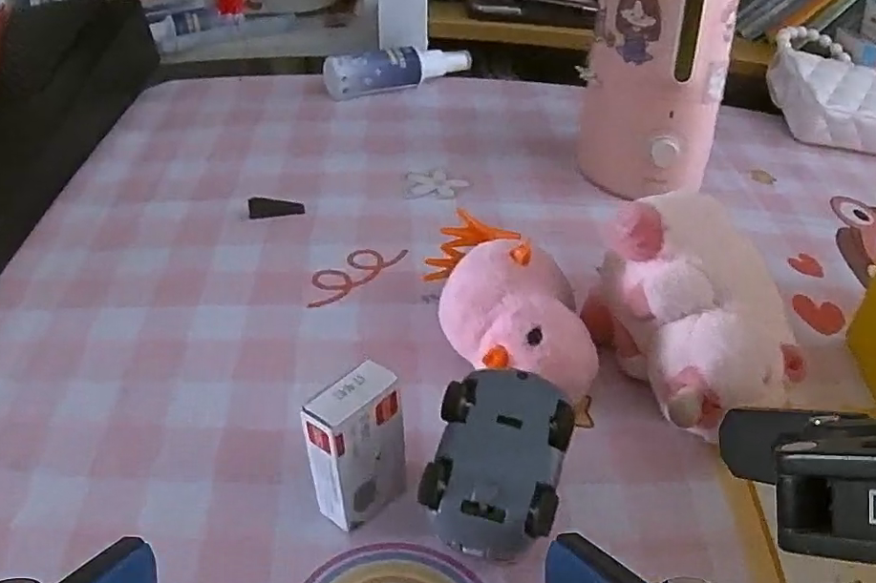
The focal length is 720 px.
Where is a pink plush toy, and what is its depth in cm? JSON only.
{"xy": [687, 303], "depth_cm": 24.8}
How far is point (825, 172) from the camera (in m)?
0.449
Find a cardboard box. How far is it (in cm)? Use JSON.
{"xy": [352, 424], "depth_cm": 21.8}
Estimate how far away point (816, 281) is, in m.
0.348
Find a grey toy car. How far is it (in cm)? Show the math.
Location: (491, 480)
Edge pixels: (471, 555), (523, 371)
Size in the image = √((523 − 471)² + (555 − 371)²) = 191 px
Actual size ≈ 6.2 cm
Depth = focal length × actual size ÷ size in the image = 720 × 6.2 ÷ 191 = 23.4 cm
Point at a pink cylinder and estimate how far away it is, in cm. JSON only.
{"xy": [666, 14], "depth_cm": 31.9}
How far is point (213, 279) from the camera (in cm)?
35.4
